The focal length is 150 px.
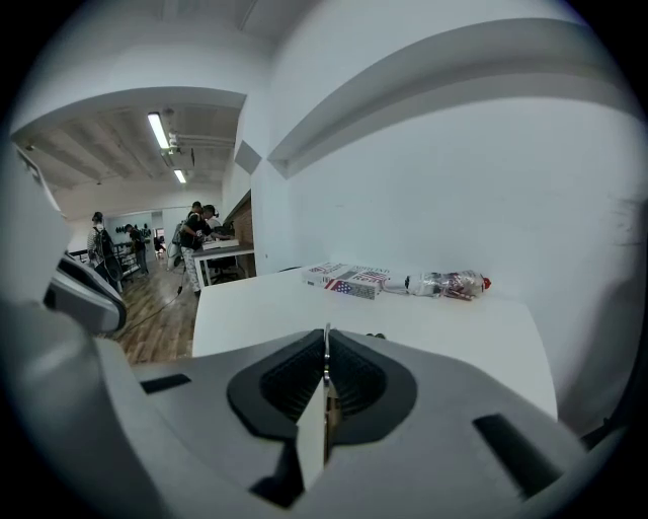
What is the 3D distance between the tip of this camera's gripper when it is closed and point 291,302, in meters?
0.29

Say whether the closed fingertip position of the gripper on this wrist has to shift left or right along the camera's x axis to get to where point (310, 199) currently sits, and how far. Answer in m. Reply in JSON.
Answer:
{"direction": "left", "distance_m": 0.083}

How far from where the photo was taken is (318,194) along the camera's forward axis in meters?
0.83

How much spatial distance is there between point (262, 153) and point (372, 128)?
33.16 inches

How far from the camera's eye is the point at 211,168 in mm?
4145

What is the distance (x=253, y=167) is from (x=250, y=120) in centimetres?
39.6

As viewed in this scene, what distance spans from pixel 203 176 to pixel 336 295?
22.316 ft

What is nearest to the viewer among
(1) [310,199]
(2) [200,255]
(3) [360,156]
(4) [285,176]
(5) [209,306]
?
(5) [209,306]

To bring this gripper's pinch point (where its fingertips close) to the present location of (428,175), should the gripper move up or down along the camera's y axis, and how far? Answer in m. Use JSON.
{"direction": "up", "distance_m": 0.301}

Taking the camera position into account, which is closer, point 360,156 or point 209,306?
point 209,306

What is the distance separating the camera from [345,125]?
23.40 inches

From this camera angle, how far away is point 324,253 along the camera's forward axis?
0.86 meters

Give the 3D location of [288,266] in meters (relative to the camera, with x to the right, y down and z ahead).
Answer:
(-0.297, 0.085, 1.200)

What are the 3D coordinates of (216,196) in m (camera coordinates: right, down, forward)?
(-4.149, -2.258, 4.880)

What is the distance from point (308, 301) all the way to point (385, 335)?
0.21 m

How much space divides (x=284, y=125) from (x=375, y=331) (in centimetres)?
109.1

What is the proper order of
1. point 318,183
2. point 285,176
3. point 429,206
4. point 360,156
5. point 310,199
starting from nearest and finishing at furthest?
point 429,206 < point 360,156 < point 318,183 < point 310,199 < point 285,176

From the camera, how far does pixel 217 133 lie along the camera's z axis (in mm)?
2321

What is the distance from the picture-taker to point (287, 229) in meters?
1.16

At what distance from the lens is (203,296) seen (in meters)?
0.40

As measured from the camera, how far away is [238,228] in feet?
10.42

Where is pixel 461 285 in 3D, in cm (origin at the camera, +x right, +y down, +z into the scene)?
(35.2, 7.7, 31.4)

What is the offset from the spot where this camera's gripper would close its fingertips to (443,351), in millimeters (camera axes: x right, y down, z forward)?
(195, 99, 75)

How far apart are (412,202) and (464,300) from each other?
1.102 feet

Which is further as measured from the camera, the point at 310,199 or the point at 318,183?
the point at 310,199

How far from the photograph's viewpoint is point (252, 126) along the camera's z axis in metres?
0.88

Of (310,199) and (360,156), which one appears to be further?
(310,199)
